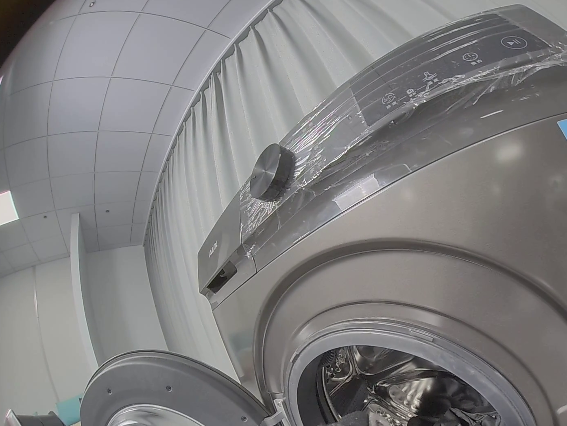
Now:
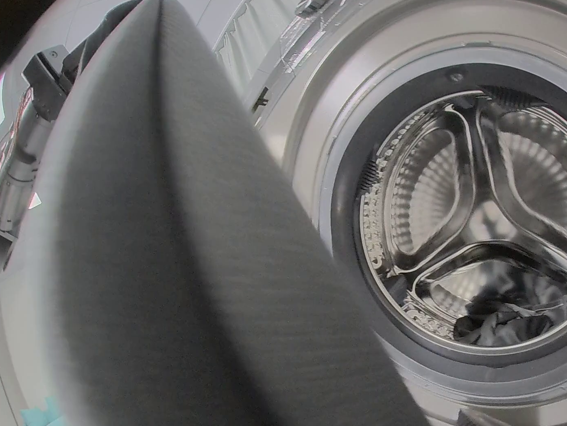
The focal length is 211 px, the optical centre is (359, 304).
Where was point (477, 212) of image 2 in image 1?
hidden
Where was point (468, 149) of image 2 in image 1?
hidden
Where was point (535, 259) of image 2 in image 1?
hidden
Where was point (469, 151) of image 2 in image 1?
hidden
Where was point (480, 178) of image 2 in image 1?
hidden
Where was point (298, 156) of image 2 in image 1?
[267, 339]
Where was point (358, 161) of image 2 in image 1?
[319, 360]
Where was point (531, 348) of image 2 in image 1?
out of view
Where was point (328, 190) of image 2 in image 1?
[295, 385]
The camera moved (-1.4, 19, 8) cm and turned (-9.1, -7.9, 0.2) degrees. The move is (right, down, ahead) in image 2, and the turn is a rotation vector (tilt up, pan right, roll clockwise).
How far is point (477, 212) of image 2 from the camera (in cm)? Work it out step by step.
Match in image 1: hidden, so can't triangulate
Estimated depth ≈ 36.0 cm
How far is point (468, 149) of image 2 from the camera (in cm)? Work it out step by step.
Match in image 1: hidden, so can't triangulate
Estimated depth ≈ 32.7 cm
